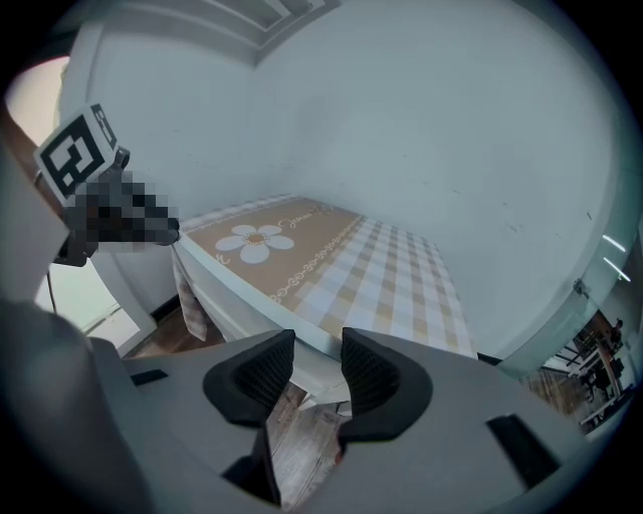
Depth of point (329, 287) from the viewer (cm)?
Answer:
About 26.1 centimeters.
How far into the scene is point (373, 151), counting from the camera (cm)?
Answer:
Estimated at 59.3 centimeters.
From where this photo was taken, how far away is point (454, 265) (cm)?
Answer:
I'd estimate 62.7 centimeters.
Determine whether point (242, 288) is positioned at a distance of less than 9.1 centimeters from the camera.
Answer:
no
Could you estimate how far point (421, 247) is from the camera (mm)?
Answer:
505 millimeters from the camera.
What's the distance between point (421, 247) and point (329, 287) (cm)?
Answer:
About 44.4 centimeters, straight-line.
